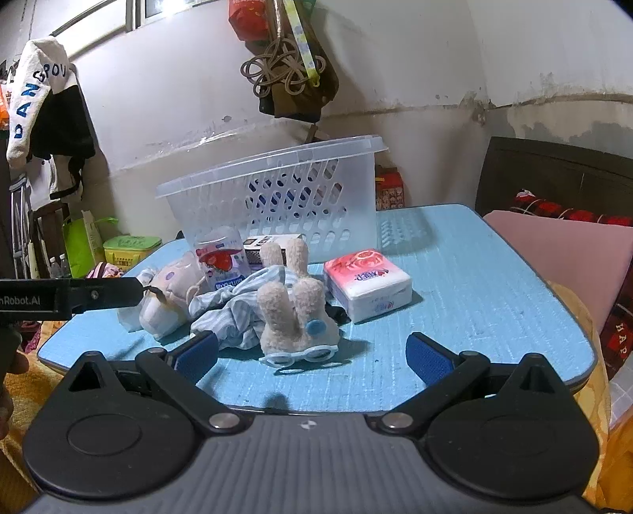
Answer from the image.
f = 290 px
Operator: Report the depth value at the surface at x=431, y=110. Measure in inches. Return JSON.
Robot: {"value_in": 42.3}
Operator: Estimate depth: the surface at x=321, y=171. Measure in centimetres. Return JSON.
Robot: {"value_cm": 27.2}
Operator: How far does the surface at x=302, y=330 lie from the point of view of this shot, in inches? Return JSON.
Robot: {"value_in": 6.8}
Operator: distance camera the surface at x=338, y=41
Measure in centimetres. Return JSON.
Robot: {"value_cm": 94.8}
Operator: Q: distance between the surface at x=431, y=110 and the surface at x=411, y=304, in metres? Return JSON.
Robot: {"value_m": 1.182}
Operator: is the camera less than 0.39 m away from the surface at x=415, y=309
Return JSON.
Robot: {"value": true}
